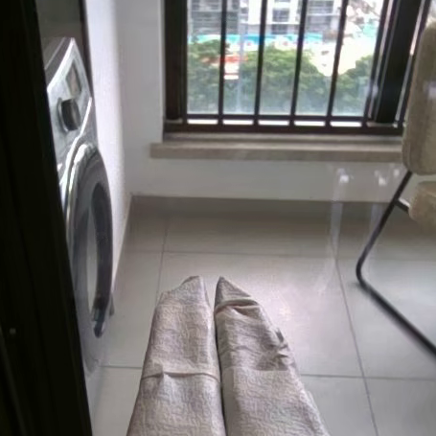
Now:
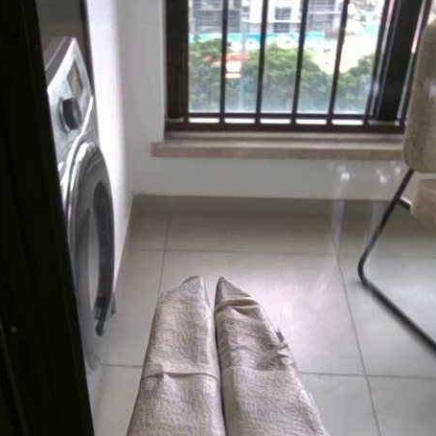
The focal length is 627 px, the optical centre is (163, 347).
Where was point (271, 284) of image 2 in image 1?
[269, 285]
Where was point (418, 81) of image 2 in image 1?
[416, 84]
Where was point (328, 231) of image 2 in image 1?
[326, 233]
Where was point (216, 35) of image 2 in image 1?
[214, 37]
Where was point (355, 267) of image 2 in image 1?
[354, 269]
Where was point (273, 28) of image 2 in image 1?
[271, 29]
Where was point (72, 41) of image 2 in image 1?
[71, 42]
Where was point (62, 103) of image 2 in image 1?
[61, 103]
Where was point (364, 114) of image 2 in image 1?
[362, 116]
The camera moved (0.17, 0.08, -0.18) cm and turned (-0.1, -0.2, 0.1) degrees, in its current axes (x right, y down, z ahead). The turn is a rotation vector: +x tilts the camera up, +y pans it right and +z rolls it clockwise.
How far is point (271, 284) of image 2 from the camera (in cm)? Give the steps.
In image 1: (269, 285)
Lens distortion: small
Corrected for the turn = (269, 285) rotated by (0.1, 0.2, -0.1) degrees = (271, 284)
Disparity in x = 271 − 271 = 0 px, too small to triangulate
Depth by eye ≈ 193.2 cm
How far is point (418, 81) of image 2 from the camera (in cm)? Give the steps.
In image 1: (416, 84)
Lens distortion: small
Corrected for the turn = (416, 84) rotated by (0.1, 0.2, -0.1) degrees = (418, 82)
Disparity in y = 82 − 81 = 1 px, too small to triangulate
Depth by eye ≈ 156.0 cm
